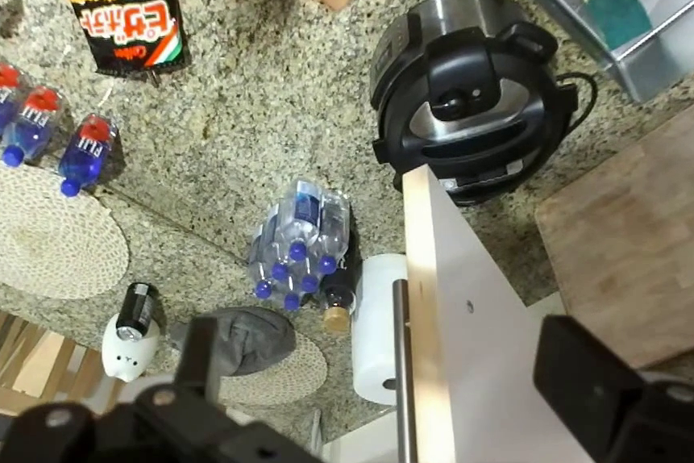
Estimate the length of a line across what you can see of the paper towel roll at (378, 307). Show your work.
Actual size: about 30.9 cm
Endpoints: (370, 400), (383, 254)
Size in pixels = sqrt((383 - 370)^2 + (400 - 254)^2) = 147 px
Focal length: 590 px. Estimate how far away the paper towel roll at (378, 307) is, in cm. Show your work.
Depth = focal length * actual size / size in pixels = 590 * 30.9 / 147 = 124.0 cm
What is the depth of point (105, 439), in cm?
11.0
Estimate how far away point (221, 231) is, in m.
1.216
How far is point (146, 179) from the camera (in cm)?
116.7
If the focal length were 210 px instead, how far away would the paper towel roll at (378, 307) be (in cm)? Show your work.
Depth = focal length * actual size / size in pixels = 210 * 30.9 / 147 = 44.1 cm
